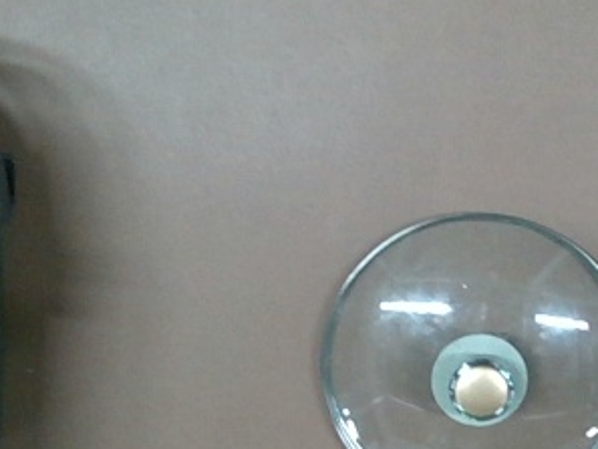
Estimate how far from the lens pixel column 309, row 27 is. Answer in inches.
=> 23.2
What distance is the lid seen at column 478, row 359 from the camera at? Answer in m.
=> 0.546
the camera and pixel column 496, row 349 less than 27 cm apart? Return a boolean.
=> false
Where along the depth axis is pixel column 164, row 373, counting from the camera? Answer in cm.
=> 63.2
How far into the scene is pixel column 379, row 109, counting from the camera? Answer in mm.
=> 586
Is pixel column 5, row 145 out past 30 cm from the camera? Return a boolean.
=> true
